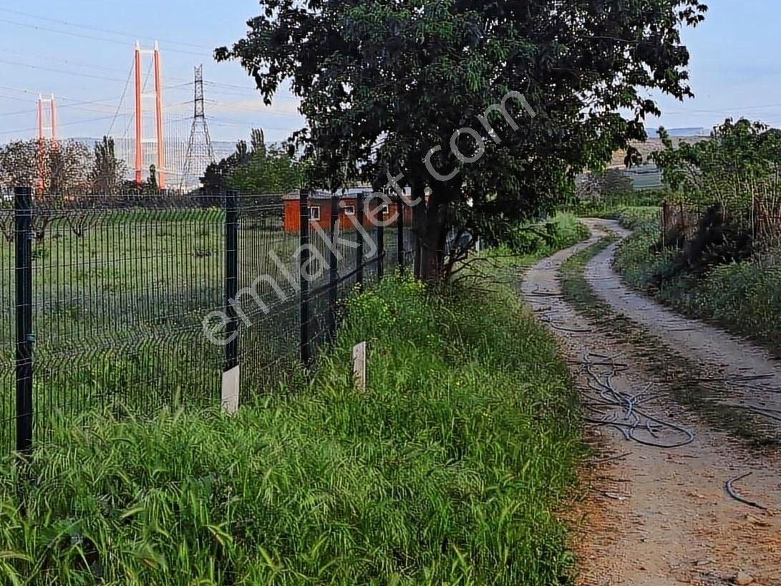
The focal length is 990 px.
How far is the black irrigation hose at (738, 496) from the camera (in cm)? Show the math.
Endpoints: (747, 471), (764, 512)
Actual span ~ 29.9 cm
Span in the image = sqrt((764 - 747)**2 + (512 - 471)**2) = 44 px
Distance = focal length * actual span / span in the image = 990 * 29.9 / 44 = 672.8 cm
